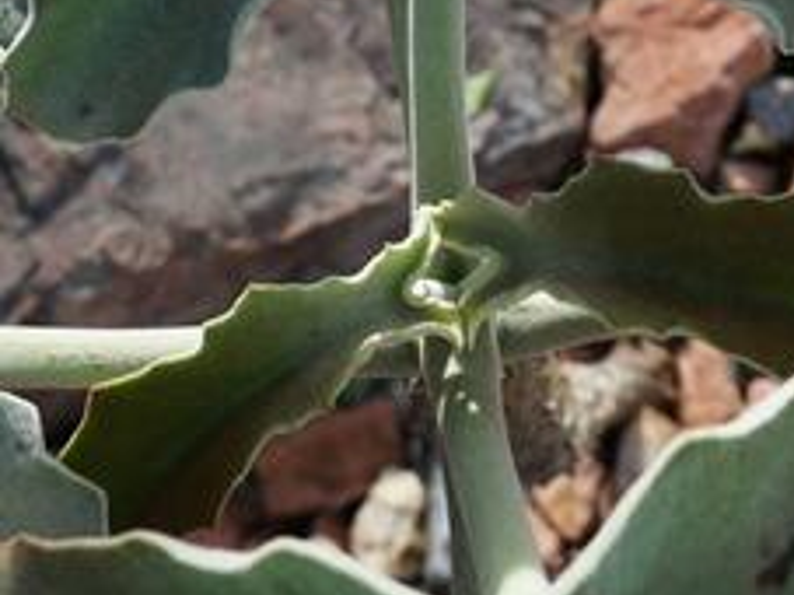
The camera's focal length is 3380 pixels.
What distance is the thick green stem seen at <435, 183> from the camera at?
It's roughly 68.8 centimeters from the lens.
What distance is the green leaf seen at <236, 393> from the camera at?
It's roughly 67.2 centimeters from the lens.
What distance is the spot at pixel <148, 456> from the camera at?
It's roughly 67.4 centimeters from the lens.
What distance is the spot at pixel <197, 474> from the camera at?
It's roughly 67.5 centimeters from the lens.
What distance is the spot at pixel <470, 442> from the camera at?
It's roughly 66.4 centimeters from the lens.
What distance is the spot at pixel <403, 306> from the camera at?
It's roughly 67.2 centimeters from the lens.
